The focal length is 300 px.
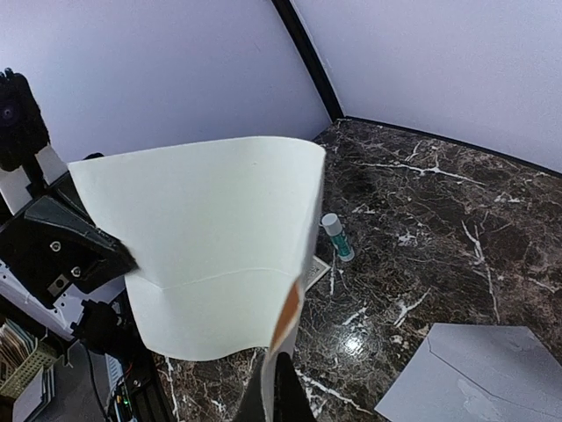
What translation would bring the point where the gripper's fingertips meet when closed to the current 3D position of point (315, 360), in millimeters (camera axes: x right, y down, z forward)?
(57, 146, 271)

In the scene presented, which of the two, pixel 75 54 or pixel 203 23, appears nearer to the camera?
pixel 75 54

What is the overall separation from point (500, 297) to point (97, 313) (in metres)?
0.617

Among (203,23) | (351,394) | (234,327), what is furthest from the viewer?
(203,23)

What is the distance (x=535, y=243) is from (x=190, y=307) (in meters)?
0.435

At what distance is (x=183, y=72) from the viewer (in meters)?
0.591

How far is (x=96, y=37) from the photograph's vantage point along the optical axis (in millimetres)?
467

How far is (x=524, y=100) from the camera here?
0.343 meters

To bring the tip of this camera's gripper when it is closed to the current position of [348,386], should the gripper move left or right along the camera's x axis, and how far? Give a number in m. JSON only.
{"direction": "right", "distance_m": 0.092}

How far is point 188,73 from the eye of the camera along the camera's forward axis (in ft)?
1.959

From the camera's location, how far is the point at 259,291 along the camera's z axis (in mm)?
142

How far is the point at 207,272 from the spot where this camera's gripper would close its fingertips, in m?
0.057

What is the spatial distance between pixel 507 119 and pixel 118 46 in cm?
75.3

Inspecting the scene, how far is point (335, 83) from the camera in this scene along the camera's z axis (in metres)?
0.746

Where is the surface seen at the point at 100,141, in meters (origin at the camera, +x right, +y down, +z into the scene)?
(-0.360, -0.145, 0.549)

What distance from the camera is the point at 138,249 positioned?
0.127 m

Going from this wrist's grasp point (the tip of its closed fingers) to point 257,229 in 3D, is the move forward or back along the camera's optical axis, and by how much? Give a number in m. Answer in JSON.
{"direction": "forward", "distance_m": 0.037}

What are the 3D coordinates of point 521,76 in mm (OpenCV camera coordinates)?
(385, -208, 323)

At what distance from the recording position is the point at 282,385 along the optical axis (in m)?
0.071

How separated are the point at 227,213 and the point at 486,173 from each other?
0.491 meters

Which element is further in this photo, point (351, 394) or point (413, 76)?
point (413, 76)

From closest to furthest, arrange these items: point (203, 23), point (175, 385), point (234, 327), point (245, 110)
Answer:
point (234, 327), point (175, 385), point (203, 23), point (245, 110)

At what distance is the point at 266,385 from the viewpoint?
7.2cm

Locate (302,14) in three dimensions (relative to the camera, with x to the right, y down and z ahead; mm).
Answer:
(73, -484, 631)

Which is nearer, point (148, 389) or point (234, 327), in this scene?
point (234, 327)

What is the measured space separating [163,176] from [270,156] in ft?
0.145

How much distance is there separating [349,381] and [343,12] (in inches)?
26.24
